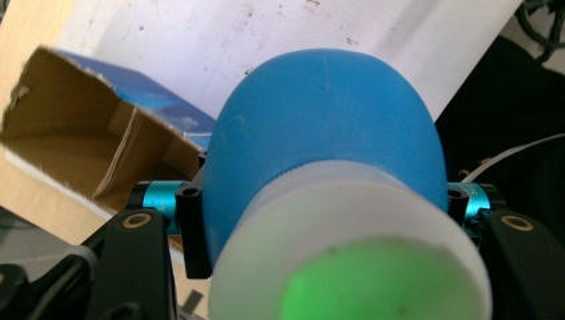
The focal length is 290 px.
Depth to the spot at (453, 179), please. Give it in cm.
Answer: Depth: 50.1 cm.
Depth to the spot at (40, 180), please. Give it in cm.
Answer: Depth: 44.4 cm.
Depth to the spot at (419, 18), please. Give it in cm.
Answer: Depth: 37.8 cm.
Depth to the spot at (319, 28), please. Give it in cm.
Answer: Depth: 38.2 cm.
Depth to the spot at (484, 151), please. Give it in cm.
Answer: Depth: 48.6 cm.
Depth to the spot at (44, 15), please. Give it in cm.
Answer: Depth: 38.6 cm.
